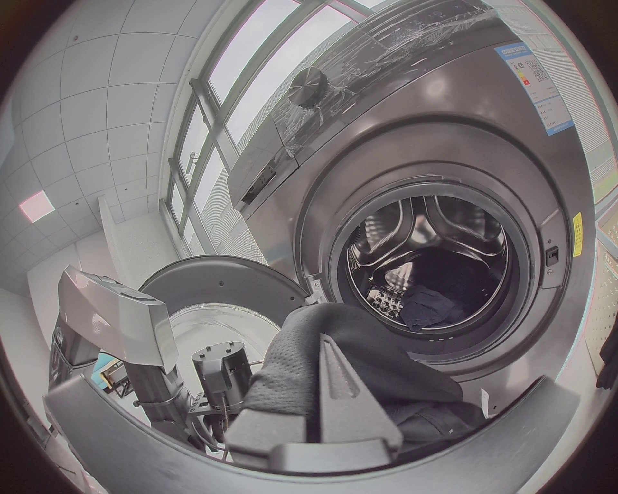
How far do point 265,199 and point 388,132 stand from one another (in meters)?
0.235

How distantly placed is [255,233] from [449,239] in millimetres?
499

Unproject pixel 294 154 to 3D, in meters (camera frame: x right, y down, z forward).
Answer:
(-0.023, -0.138, 0.231)

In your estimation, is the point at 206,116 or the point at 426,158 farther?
the point at 206,116

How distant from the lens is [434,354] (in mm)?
228

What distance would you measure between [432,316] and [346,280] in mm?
228

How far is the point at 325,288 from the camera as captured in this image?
31.8 cm

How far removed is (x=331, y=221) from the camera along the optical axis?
0.257 m

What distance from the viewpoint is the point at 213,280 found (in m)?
0.259

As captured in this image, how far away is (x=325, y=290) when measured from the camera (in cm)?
32.3

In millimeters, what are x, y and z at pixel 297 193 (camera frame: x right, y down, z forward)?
(-20, -86, 263)

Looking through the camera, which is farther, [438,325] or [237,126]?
[237,126]

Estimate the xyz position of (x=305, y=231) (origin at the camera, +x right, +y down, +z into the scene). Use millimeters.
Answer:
(-7, -26, 289)

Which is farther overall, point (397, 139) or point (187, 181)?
point (187, 181)

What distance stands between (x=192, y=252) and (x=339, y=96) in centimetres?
386.5

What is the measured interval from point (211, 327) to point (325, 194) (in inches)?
11.65

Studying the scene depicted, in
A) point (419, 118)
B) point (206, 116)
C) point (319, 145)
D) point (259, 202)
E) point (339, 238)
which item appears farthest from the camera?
point (206, 116)

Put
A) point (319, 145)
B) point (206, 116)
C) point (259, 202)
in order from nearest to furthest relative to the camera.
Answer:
1. point (319, 145)
2. point (259, 202)
3. point (206, 116)

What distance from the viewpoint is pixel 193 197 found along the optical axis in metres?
2.227

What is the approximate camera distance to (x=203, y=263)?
258 mm

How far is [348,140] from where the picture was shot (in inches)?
7.30

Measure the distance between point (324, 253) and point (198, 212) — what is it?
2814 mm

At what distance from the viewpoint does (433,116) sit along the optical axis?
4.82 inches
